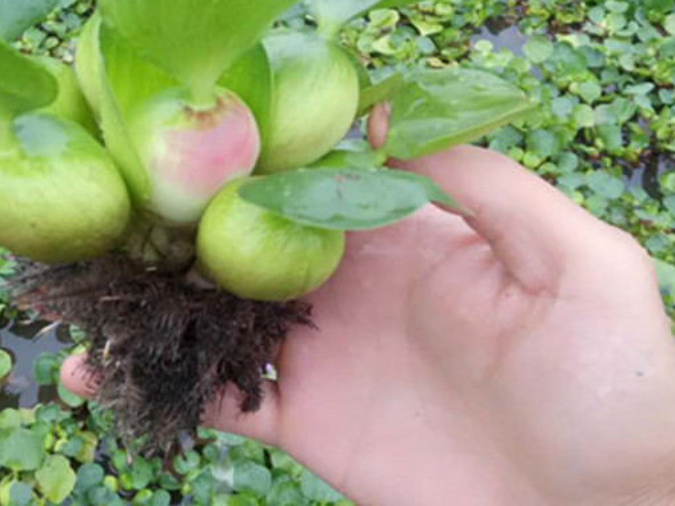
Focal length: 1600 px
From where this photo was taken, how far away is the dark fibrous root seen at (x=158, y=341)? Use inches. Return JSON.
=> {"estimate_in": 15.9}
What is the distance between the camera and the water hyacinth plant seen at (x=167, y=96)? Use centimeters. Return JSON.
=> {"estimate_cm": 37.8}
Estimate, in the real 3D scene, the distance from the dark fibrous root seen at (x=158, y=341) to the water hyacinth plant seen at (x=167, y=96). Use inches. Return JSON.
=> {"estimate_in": 2.6}
